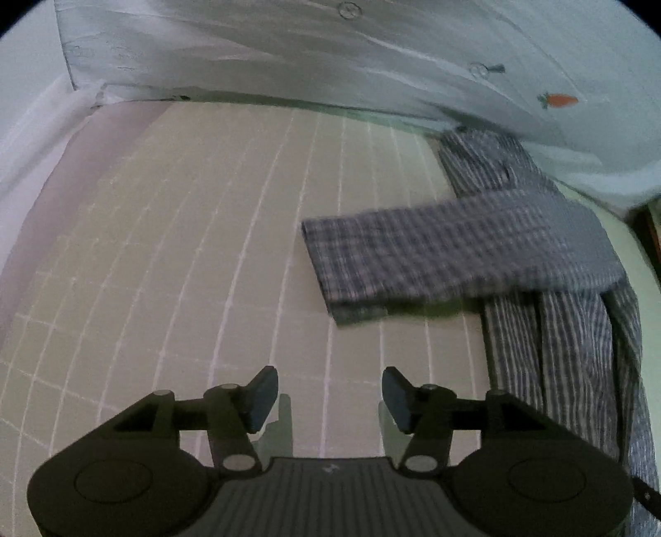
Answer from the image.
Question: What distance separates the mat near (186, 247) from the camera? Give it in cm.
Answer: 22.7 cm

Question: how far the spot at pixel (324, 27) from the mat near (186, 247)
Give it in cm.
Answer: 32.3 cm

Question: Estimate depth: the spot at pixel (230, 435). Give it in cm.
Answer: 6.7 cm

